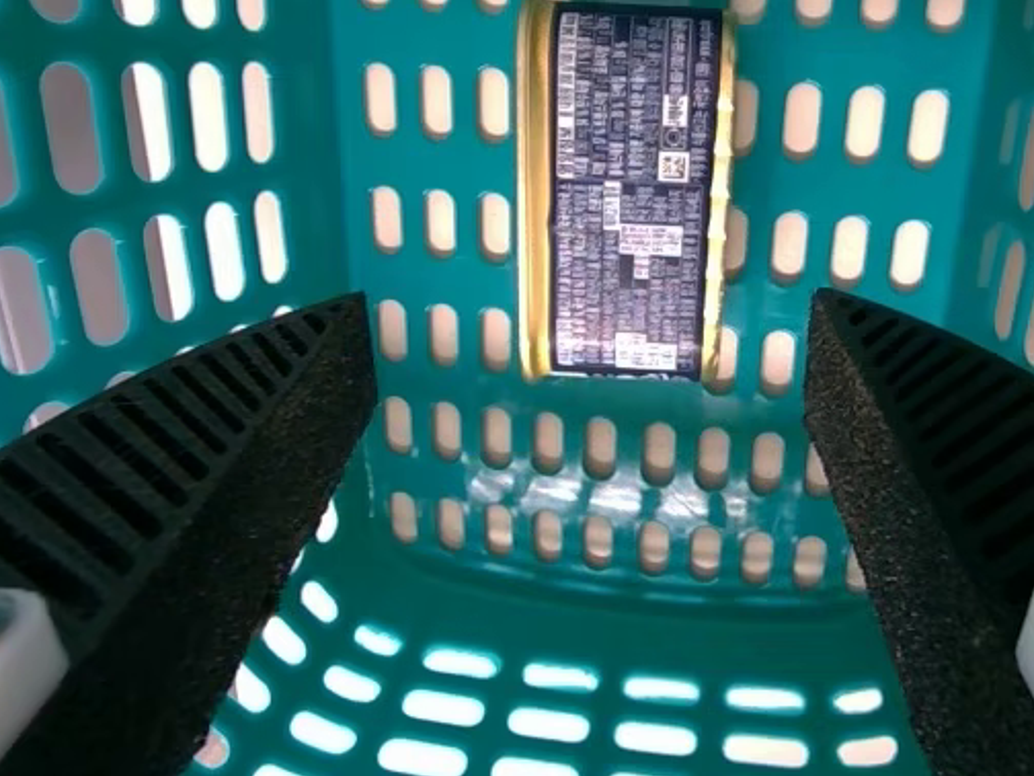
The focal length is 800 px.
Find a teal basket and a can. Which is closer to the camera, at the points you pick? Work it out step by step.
Teal basket: at (575, 596), depth: about 28.9 cm
Can: at (624, 85), depth: about 18.4 cm
Depths: 18.4 < 28.9
Closer to the camera: can
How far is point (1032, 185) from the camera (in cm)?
20.0
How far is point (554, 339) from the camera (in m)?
0.20
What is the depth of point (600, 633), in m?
0.28
